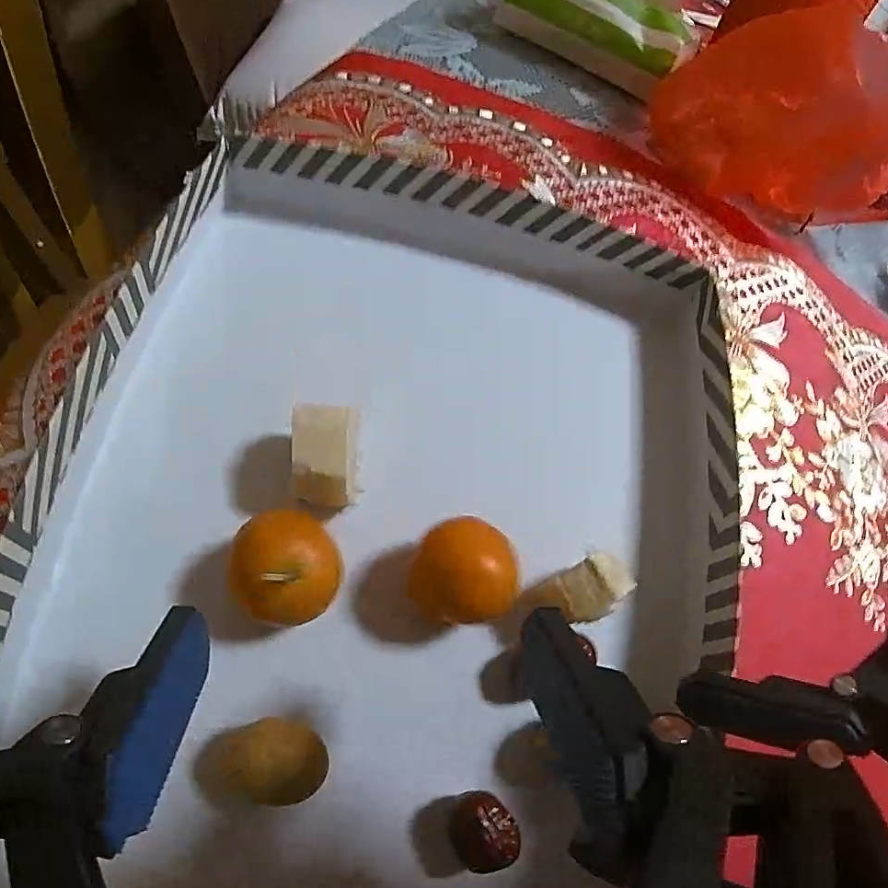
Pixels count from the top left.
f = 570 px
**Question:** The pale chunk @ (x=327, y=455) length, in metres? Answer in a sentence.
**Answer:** Along its longest axis, the pale chunk @ (x=327, y=455) measures 0.033m.

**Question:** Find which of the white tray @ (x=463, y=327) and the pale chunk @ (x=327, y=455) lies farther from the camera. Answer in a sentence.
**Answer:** Between the white tray @ (x=463, y=327) and the pale chunk @ (x=327, y=455), the more distant from the lens is the white tray.

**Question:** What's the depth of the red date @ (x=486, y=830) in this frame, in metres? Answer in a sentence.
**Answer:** The red date @ (x=486, y=830) appears at a camera distance of 0.137m.

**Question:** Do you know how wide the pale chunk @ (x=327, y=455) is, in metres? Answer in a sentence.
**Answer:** Width-wise, the pale chunk @ (x=327, y=455) comes in at 0.019m.

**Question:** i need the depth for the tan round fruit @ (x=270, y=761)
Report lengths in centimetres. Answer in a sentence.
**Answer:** Relative to the camera, the tan round fruit @ (x=270, y=761) sits at a depth of 13.5cm.

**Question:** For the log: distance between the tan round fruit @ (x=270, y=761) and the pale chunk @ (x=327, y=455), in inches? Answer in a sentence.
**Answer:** A straight line from the tan round fruit @ (x=270, y=761) to the pale chunk @ (x=327, y=455) would be 3.5in long.

